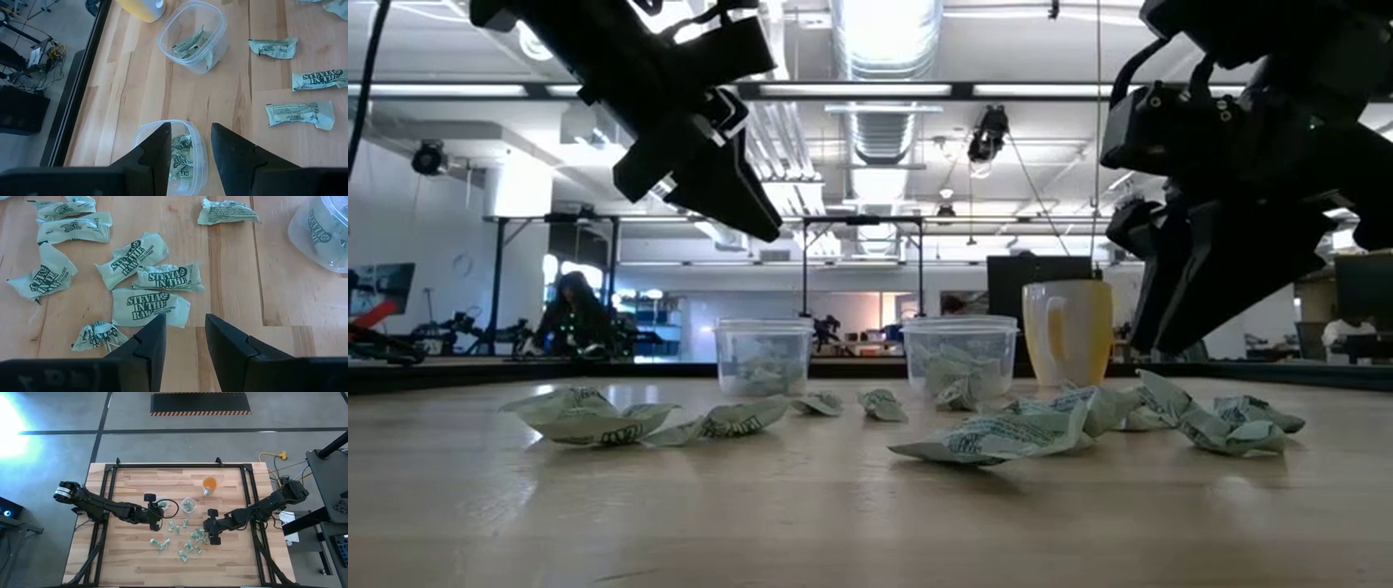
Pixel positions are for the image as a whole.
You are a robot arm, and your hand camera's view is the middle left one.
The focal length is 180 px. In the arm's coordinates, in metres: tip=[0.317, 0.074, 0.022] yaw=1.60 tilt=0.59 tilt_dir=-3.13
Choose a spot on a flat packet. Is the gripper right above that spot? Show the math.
Flat packet: pixel (150, 306)
Where the gripper would land: (187, 324)
Gap right in the image: about -0.028 m
Gap up in the image: about 0.014 m
Image right, in the arm's axes = (cos(yaw), sin(yaw)) = (cos(1.60), sin(1.60)) = (-0.029, 1.000)
Image up, in the arm's axes = (-sin(yaw), cos(yaw)) = (-1.000, -0.029)
Move = gap right * image right + gap up * image up = -0.028 * (-0.029, 1.000) + 0.014 * (-1.000, -0.029) = (-0.013, -0.028) m
Goal = tip + move = (0.317, 0.074) + (-0.013, -0.028) = (0.304, 0.046) m
Distance to move = sqrt((-0.013)^2 + (-0.028)^2) = 0.031 m
Lined up (within 0.02 m)? 0.031 >= 0.02, so no
